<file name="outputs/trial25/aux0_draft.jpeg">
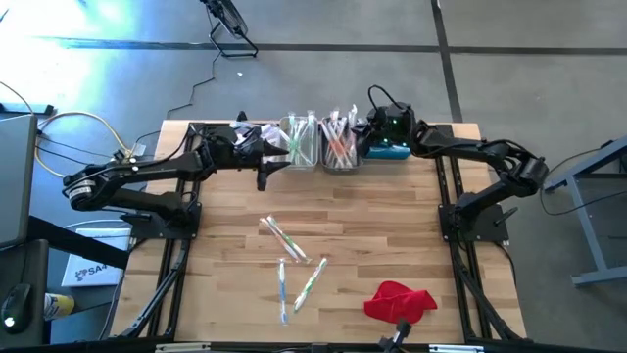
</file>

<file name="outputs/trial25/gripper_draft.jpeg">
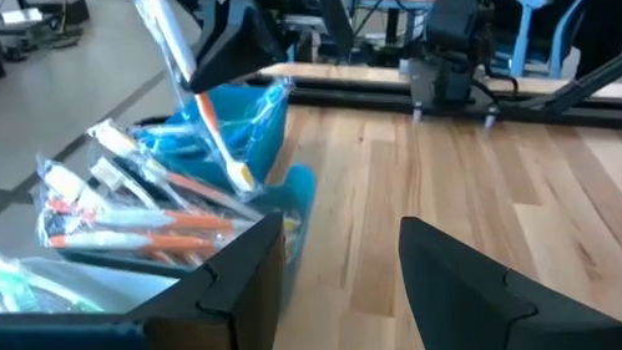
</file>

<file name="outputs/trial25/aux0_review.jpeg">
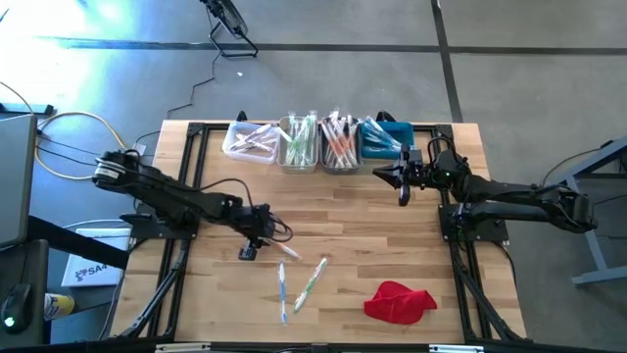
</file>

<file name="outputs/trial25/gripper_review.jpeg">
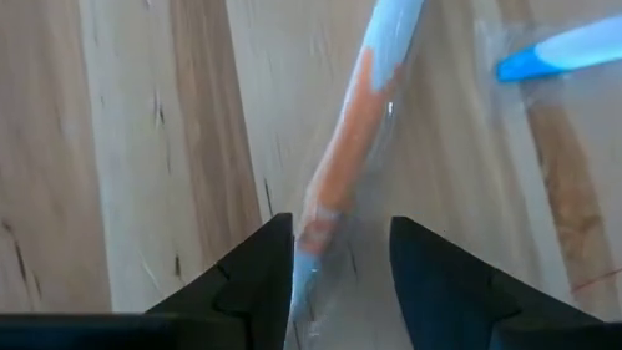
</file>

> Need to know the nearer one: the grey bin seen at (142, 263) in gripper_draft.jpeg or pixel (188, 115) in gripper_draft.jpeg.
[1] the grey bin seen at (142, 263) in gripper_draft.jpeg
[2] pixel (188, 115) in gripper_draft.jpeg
[1]
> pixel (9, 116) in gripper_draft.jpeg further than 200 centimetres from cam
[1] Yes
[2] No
[1]
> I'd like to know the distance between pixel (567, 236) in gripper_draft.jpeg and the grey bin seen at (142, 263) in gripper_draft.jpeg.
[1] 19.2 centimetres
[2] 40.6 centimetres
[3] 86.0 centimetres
[2]
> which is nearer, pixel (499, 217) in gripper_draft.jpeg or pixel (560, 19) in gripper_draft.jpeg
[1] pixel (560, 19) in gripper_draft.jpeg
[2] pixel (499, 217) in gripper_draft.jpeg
[2]
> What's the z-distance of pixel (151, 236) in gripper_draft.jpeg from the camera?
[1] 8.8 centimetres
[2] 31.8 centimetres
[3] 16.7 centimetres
[2]
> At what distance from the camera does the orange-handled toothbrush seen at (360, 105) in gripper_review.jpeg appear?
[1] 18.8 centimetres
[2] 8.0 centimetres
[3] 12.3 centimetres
[3]
